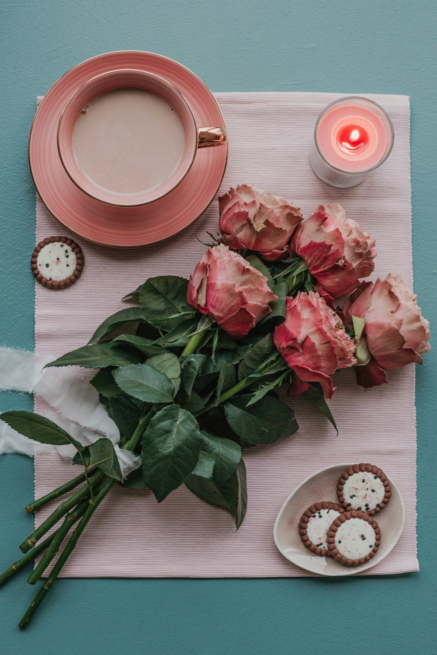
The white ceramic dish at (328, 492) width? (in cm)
Looks like 9.3 centimeters.

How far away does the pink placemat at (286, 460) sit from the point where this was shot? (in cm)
Roughly 65.6 centimeters.

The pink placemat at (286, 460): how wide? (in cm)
Something like 33.5 centimeters.

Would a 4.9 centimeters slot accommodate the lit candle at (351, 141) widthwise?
nope

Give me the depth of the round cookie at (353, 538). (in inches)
Roughly 25.4 inches from the viewpoint.

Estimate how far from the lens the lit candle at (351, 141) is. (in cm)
About 63.7 centimeters from the camera.

